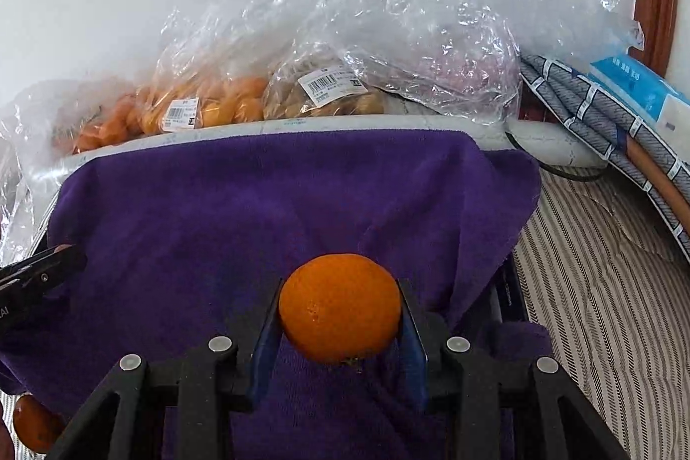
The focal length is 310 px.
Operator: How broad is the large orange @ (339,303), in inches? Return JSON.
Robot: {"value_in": 1.5}
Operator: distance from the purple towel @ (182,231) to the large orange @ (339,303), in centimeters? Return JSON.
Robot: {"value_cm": 15.1}
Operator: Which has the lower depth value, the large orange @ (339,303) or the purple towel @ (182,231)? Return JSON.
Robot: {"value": "large orange"}
